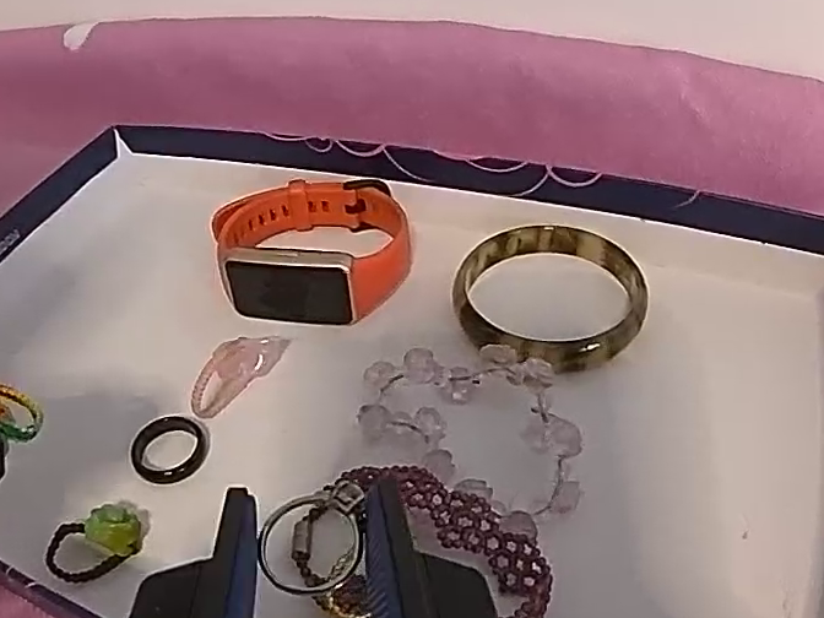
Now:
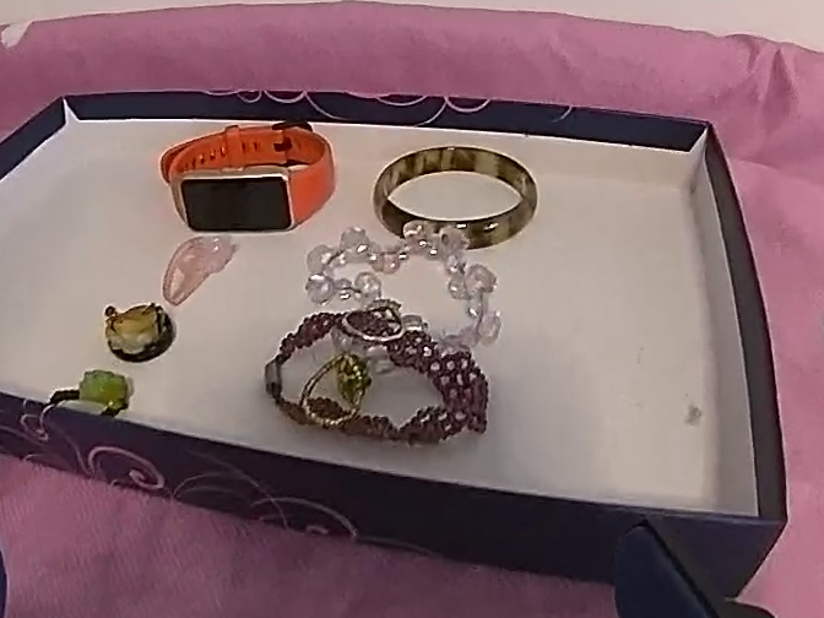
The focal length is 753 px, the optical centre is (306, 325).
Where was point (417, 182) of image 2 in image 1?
[507, 266]
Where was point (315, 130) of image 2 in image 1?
[394, 194]
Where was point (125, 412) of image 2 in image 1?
[136, 558]
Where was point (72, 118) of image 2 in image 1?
[125, 151]
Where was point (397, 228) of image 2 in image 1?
[475, 341]
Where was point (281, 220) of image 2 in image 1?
[341, 316]
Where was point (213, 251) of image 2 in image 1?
[259, 352]
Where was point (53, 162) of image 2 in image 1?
[101, 201]
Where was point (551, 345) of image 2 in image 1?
[638, 523]
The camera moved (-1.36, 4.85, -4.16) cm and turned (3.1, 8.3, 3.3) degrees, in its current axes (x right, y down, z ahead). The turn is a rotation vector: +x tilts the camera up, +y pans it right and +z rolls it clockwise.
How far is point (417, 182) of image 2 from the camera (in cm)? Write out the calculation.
Match in image 1: (507, 266)
Lens distortion: small
Corrected for the turn = (507, 266) rotated by (-3.1, -8.3, -3.3) degrees = (391, 300)
Disparity in y = 300 - 182 = 118 px
Pixels from centre = 300 - 325 = -25 px
Depth = (focal length · move down - pixels from centre · move ahead) / disparity = (753 · 4.85 - (-25) · (-4.16)) / 118 = (3652.05 - 104) / 118 = 3548.05 / 118 = 30.1 cm
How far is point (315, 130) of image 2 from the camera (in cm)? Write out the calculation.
Match in image 1: (394, 194)
Lens distortion: small
Corrected for the turn = (394, 194) rotated by (-3.1, -8.3, -3.3) degrees = (278, 235)
Disparity in y = 235 - 130 = 105 px
Pixels from centre = 235 - 325 = -90 px
Depth = (focal length · move down - pixels from centre · move ahead) / disparity = (753 · 4.85 - (-90) · (-4.16)) / 105 = (3652.05 - 374.4) / 105 = 3277.65 / 105 = 31.2 cm
